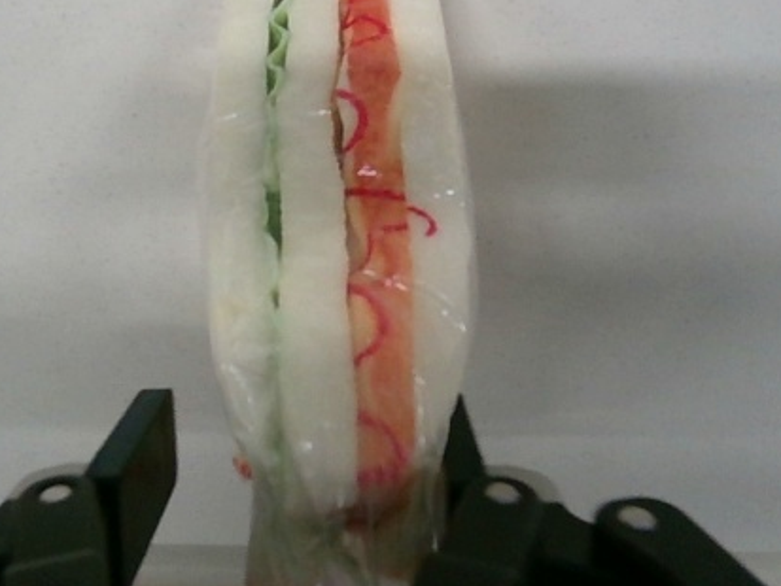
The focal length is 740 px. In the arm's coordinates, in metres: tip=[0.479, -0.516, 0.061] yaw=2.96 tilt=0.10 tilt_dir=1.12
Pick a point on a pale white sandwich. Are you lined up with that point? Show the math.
Pale white sandwich: pixel (339, 256)
Going straight down, the gripper lands at: (304, 422)
Error right in the image: about 0.010 m
Error up in the image: about 0.048 m
Image right, in the arm's axes = (cos(yaw), sin(yaw)) = (cos(2.96), sin(2.96)) = (-0.984, 0.181)
Image up, in the arm's axes = (-sin(yaw), cos(yaw)) = (-0.181, -0.984)
Move = error right * image right + error up * image up = 0.010 * (-0.984, 0.181) + 0.048 * (-0.181, -0.984) = (-0.019, -0.045) m
New position = tip + move = (0.479, -0.516) + (-0.019, -0.045) = (0.460, -0.561) m
Distance to move = sqrt((-0.019)^2 + (-0.045)^2) = 0.049 m
Lined up (within 0.02 m)? 0.049 >= 0.02, so no
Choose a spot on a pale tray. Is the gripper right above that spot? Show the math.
Pale tray: pixel (734, 8)
Going straight down, the gripper lands at: (304, 422)
Error right in the image: about 0.110 m
Error up in the image: about 0.087 m
Image right, in the arm's axes = (cos(yaw), sin(yaw)) = (cos(2.96), sin(2.96)) = (-0.984, 0.181)
Image up, in the arm's axes = (-sin(yaw), cos(yaw)) = (-0.181, -0.984)
Move = error right * image right + error up * image up = 0.110 * (-0.984, 0.181) + 0.087 * (-0.181, -0.984) = (-0.124, -0.066) m
New position = tip + move = (0.479, -0.516) + (-0.124, -0.066) = (0.355, -0.582) m
Distance to move = sqrt((-0.124)^2 + (-0.066)^2) = 0.140 m
Lined up (within 0.02 m)? 0.140 >= 0.02, so no
